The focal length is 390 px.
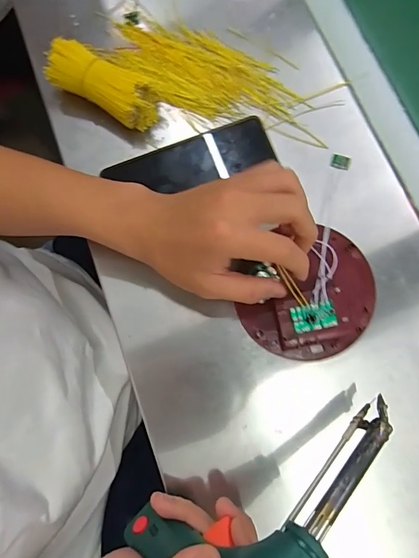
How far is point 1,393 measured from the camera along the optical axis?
269 mm

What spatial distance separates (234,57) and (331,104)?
0.112 m

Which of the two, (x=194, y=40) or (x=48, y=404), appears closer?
(x=48, y=404)

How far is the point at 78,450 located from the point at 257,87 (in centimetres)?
37.7

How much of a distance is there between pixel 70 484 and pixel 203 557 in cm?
15.0

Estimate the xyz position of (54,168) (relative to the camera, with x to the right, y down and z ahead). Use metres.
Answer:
(-0.126, -0.092, 0.332)

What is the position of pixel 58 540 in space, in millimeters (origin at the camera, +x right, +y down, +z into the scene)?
(-134, 237, 371)

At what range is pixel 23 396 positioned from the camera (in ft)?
0.935

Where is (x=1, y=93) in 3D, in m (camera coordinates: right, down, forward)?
(-0.381, -0.348, 0.752)

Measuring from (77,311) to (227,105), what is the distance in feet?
0.877

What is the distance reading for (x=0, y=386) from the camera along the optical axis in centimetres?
26.9

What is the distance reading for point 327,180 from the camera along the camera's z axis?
371 mm

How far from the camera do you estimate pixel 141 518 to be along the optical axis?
292 millimetres

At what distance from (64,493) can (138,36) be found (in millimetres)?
440

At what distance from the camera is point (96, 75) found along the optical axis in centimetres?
36.9

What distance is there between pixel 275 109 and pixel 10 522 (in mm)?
402

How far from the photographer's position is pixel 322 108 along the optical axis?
1.248ft

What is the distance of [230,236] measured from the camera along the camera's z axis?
0.259m

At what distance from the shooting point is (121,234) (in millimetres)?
301
